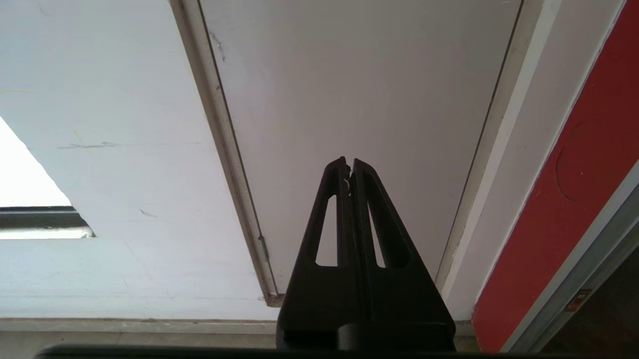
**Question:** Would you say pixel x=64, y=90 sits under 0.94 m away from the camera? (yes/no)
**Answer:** yes

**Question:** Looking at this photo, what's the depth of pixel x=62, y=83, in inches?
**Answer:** around 22.6 in

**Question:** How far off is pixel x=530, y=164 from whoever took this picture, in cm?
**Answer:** around 64.2 cm

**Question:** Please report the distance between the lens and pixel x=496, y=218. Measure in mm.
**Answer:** around 743 mm

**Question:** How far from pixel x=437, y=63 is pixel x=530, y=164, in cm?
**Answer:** around 29.0 cm

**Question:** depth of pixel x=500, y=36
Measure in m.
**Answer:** around 0.526 m

